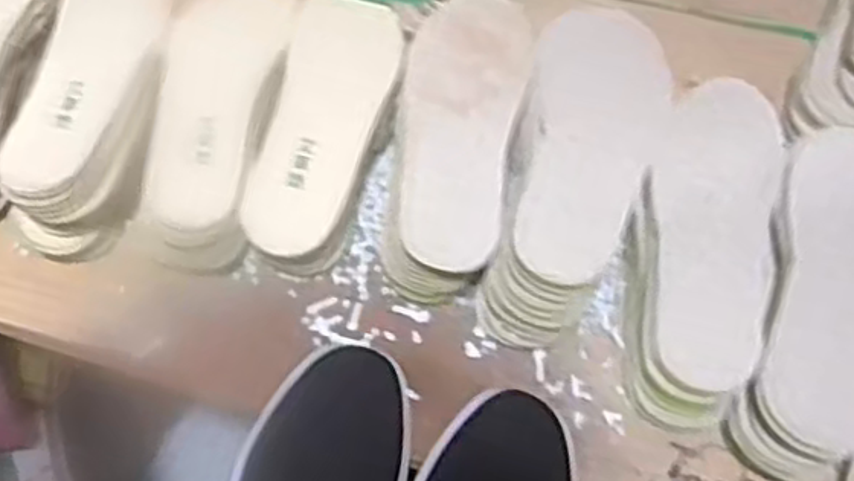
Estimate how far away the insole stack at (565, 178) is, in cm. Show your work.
Edges: (616, 9), (535, 349)
True size ≈ 24.6 cm
Size in the image = √((616 − 535)² + (349 − 9)²) = 350 px
Focal length ≈ 960 px
Distance = focal length × true size / size in the image = 960 × 24.6 / 350 = 67.5 cm
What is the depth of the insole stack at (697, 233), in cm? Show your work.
Edges: (723, 79), (685, 431)
True size ≈ 25.1 cm
Size in the image = √((723 − 685)² + (431 − 79)²) = 354 px
Distance = focal length × true size / size in the image = 960 × 25.1 / 354 = 68.1 cm
